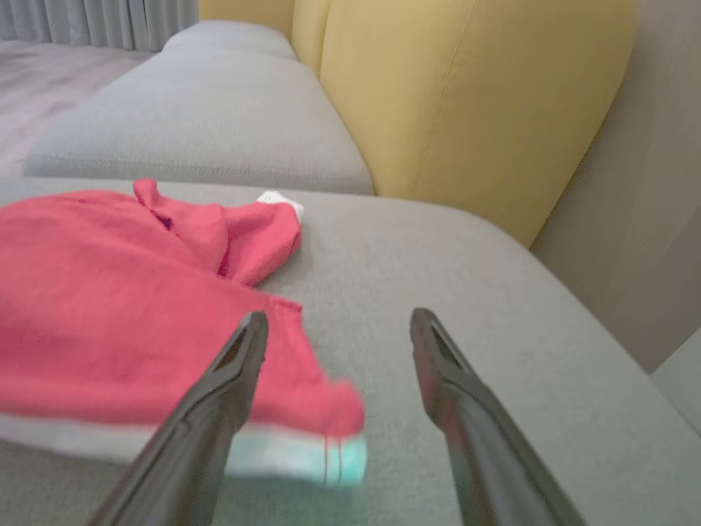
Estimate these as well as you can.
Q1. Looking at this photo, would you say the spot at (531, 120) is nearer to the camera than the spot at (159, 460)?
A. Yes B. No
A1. B

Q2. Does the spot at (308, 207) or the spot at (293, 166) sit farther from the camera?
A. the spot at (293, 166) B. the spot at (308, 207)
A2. A

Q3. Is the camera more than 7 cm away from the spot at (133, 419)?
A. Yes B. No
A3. A

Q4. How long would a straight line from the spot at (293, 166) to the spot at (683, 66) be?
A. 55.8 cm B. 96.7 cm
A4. A

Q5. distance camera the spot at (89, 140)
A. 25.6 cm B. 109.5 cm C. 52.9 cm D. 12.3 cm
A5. C

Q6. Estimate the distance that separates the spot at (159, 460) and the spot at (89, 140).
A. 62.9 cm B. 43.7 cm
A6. A

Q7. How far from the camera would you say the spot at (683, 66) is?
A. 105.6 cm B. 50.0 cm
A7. B

